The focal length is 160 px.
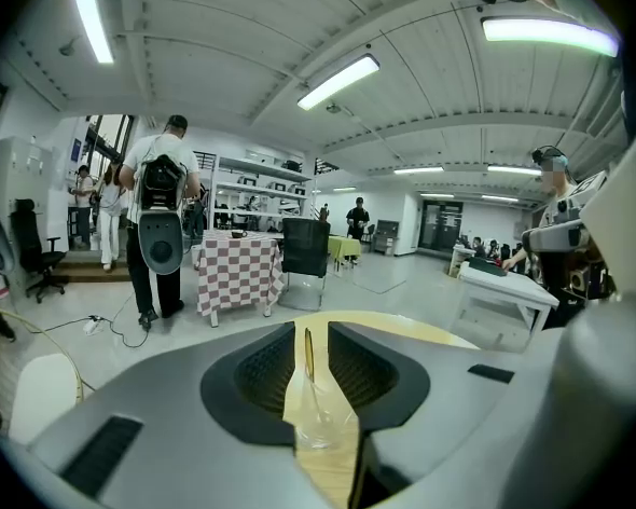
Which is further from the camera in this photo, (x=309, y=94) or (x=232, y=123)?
(x=232, y=123)

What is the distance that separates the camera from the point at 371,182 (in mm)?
6069

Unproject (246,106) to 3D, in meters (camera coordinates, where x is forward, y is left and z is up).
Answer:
(2.141, 1.306, 2.723)

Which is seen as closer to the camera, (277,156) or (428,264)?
(428,264)

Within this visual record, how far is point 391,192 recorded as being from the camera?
18.635ft

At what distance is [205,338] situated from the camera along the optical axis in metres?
1.09

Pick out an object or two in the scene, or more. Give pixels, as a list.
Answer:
- cup (320, 418)
- thin spoon (308, 354)

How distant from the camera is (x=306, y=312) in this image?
1777 millimetres

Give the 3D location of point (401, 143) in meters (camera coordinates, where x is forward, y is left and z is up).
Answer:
(3.038, -1.954, 2.520)

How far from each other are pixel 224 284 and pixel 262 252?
1.361ft

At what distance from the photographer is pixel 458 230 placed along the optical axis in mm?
5453

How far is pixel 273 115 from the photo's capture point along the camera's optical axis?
251.5 centimetres

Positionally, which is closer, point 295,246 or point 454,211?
point 295,246

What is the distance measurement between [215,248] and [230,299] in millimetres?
475

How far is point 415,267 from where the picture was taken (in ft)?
14.28

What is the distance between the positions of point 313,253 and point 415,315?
1.57m

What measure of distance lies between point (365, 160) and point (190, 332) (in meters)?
5.48

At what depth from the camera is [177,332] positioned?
1.04m
